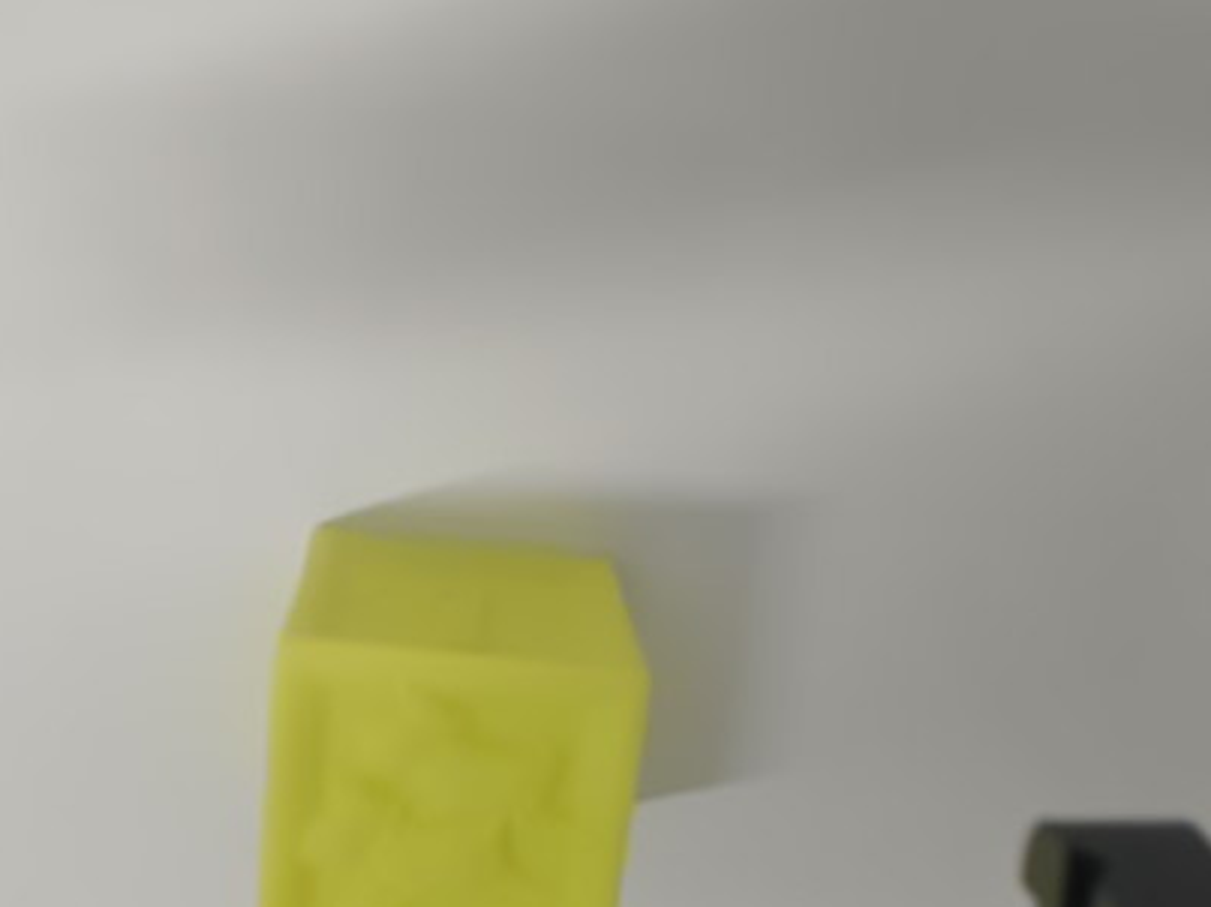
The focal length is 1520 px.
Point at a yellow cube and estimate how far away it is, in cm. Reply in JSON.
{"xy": [461, 683], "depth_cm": 21.9}
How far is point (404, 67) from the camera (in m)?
0.248
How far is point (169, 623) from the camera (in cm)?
27.3
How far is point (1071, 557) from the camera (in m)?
0.270
